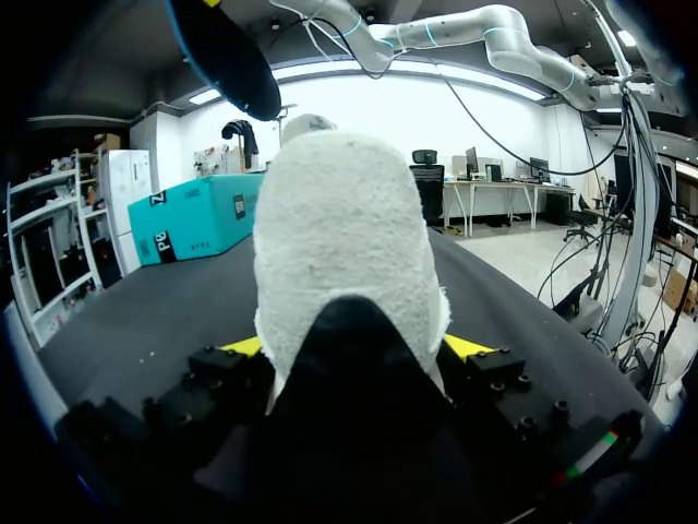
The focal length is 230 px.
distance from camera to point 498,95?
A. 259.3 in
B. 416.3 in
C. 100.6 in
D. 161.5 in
C

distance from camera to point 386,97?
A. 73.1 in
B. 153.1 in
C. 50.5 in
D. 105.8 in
D

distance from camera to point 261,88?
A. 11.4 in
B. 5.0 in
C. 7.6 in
B

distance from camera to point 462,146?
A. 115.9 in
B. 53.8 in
A

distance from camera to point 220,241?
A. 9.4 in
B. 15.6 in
B

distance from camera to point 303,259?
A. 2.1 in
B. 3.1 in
A

